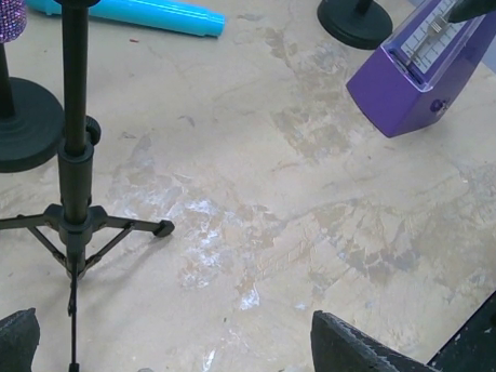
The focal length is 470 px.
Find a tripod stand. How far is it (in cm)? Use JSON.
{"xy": [76, 218], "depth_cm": 29.5}
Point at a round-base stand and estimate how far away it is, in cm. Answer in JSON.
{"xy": [5, 145], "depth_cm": 41.6}
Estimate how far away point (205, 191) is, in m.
0.458
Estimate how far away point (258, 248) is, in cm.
44.0
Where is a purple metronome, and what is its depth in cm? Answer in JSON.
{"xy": [406, 83], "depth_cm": 51.3}
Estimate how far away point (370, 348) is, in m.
0.108
